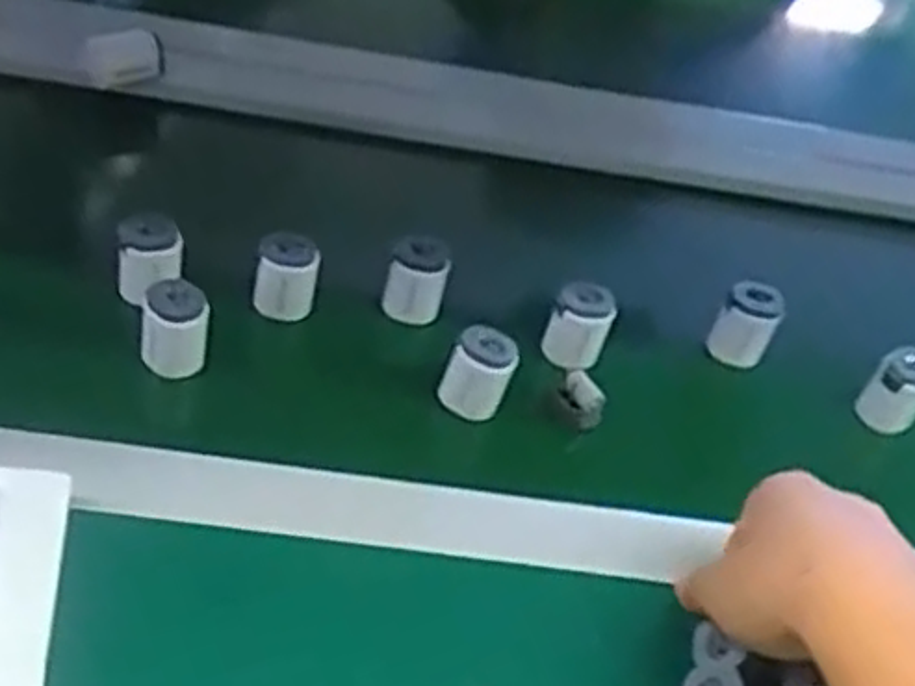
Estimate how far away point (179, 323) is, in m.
0.564
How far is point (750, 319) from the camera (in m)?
0.648
